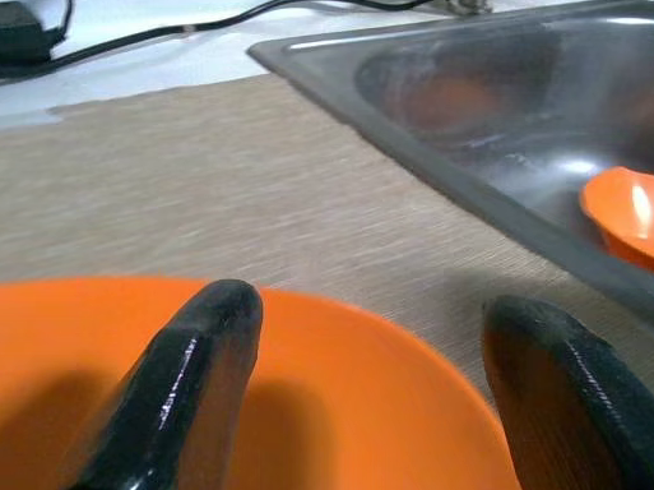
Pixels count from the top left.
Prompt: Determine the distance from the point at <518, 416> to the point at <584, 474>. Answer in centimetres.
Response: 2.1 cm

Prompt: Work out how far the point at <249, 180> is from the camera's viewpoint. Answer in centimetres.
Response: 24.7 cm

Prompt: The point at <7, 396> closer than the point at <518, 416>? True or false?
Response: false

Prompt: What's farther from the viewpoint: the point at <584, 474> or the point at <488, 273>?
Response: the point at <488, 273>

